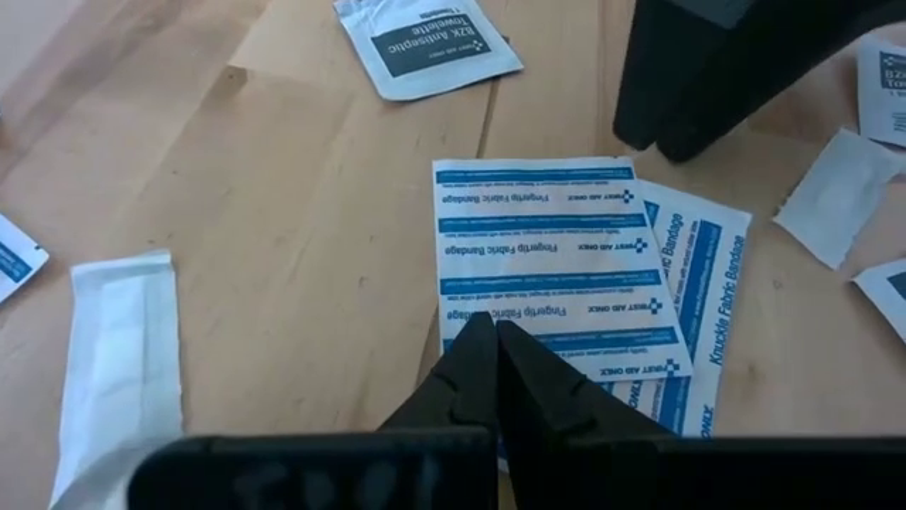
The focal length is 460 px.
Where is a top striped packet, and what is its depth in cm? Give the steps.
Position in the image: (499, 306)
Edge pixels: (438, 274), (662, 266)
Size in the image = sqrt((662 - 438)^2 + (274 - 266)^2) = 224 px
True size: about 6.1 cm
Depth = focal length * true size / size in the image = 460 * 6.1 / 224 = 12.5 cm
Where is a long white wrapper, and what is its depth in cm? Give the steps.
Position in the image: (122, 370)
Edge pixels: (65, 375), (180, 386)
Size in the image = sqrt((180 - 65)^2 + (386 - 375)^2) = 116 px
True size: about 2.4 cm
Depth = focal length * true size / size in the image = 460 * 2.4 / 116 = 9.5 cm
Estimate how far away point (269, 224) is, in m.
0.120
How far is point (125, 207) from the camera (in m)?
0.118
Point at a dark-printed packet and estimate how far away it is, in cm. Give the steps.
Position in the image: (423, 41)
Edge pixels: (356, 51), (514, 51)
Size in the image = 514 - 356 = 158 px
True size: about 5.4 cm
Depth = focal length * true size / size in the image = 460 * 5.4 / 158 = 15.7 cm
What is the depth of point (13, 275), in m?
0.107
